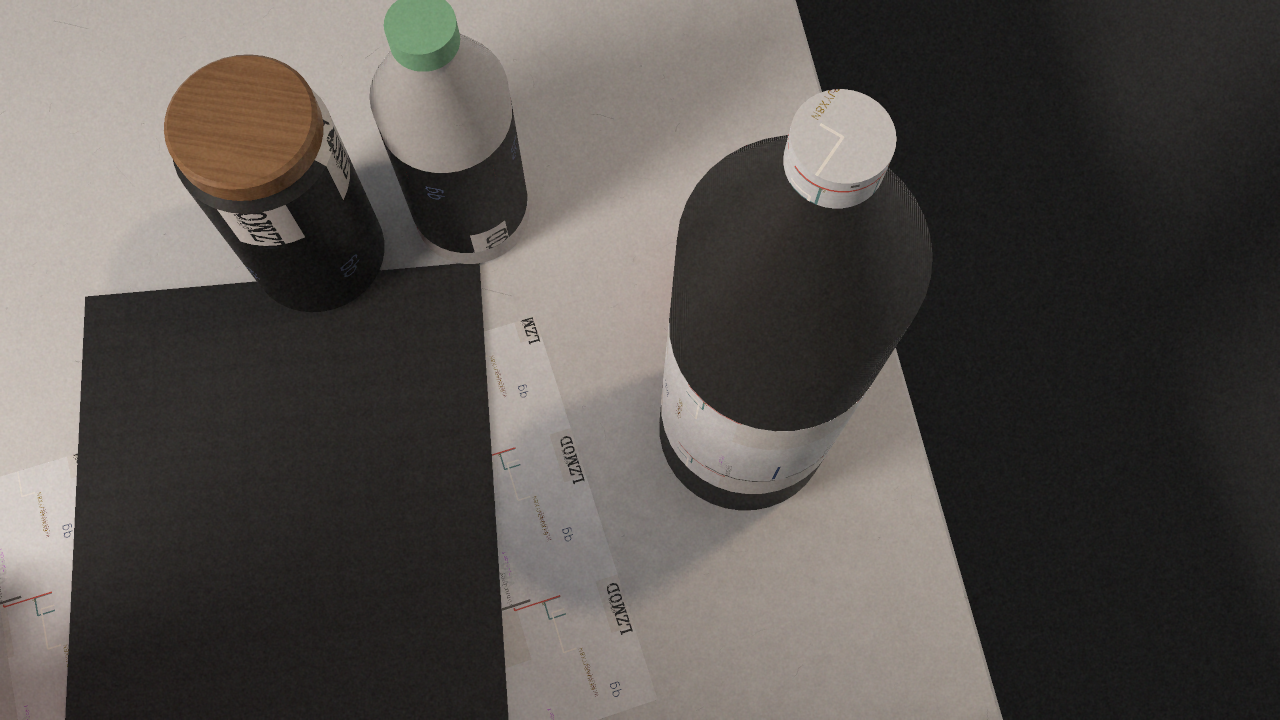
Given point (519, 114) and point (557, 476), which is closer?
point (557, 476)

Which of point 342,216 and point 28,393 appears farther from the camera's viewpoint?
point 28,393

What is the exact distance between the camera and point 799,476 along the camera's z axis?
0.57 meters

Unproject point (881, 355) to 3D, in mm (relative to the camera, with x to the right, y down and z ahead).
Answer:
(83, -2, 415)

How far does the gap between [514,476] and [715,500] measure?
0.343ft

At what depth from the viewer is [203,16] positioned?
0.71 meters

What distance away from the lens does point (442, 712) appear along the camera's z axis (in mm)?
587

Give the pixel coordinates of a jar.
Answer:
(275, 180)

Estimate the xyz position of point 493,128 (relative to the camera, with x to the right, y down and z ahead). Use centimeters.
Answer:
(-6.6, -10.5, 54.8)

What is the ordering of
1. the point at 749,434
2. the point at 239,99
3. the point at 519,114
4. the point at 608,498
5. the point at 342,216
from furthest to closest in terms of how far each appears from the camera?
the point at 519,114 > the point at 608,498 > the point at 342,216 > the point at 239,99 > the point at 749,434

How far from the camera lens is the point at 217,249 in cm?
66.6

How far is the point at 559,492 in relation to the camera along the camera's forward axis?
2.050ft

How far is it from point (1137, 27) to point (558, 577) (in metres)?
0.55

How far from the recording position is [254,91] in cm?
52.8

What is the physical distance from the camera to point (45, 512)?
0.62m

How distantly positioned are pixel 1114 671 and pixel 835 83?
0.84 metres

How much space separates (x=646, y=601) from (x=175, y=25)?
1.419 feet

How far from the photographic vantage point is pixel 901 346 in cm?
151.8
